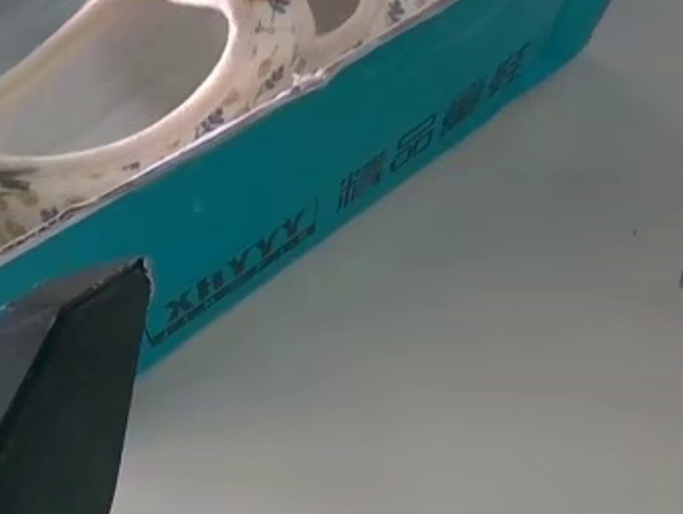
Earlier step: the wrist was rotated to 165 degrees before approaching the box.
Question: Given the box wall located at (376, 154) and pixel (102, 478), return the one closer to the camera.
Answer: pixel (102, 478)

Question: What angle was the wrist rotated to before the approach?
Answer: 165 degrees

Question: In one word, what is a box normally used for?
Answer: Storage

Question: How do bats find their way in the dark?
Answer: Many bats use echolocation, making sounds and listening for the echoes.

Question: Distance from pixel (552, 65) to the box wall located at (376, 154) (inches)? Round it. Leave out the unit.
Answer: 3

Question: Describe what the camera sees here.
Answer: A teal box side with dark printed lettering runs diagonally across a plain pale grey surface. Along its upper edge is a cream-coloured piece with a small leafy pattern and rounded openings. A dark gripper finger comes in from the lower left, against the box.

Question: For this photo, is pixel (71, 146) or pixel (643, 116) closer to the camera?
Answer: pixel (71, 146)

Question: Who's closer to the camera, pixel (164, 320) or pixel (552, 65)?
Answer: pixel (164, 320)

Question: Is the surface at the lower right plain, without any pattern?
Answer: Yes, it's plain.

